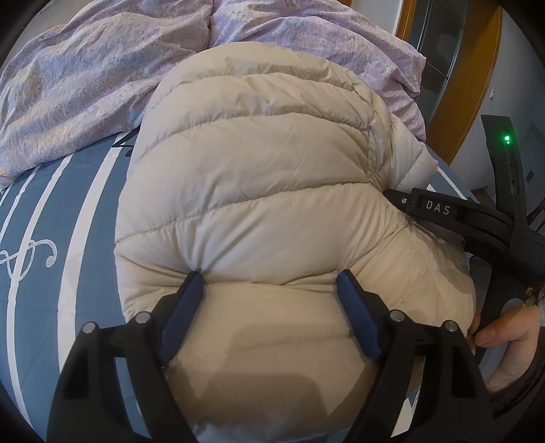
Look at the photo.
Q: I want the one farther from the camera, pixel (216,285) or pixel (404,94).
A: Pixel (404,94)
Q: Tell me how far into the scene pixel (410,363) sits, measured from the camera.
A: 46 mm
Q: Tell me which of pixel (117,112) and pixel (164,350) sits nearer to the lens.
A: Pixel (164,350)
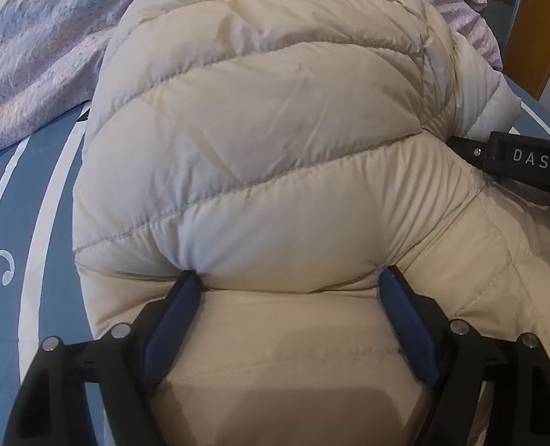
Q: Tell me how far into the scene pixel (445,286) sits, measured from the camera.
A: 99 mm
